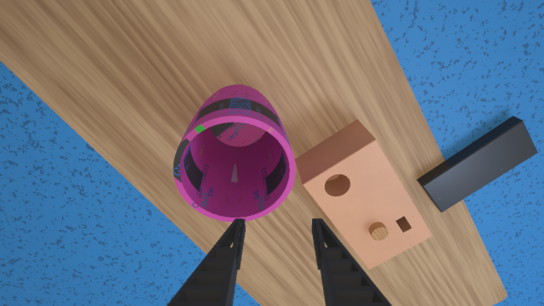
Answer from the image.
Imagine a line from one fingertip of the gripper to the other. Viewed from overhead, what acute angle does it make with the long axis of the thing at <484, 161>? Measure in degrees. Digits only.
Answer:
39
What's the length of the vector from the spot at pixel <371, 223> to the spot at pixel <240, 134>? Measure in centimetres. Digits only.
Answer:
12.1
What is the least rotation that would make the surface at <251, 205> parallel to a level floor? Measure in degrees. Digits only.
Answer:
90
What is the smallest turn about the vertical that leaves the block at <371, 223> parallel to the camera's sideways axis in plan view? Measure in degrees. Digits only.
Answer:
55
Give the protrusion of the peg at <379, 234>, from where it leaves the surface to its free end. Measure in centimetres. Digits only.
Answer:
0.6
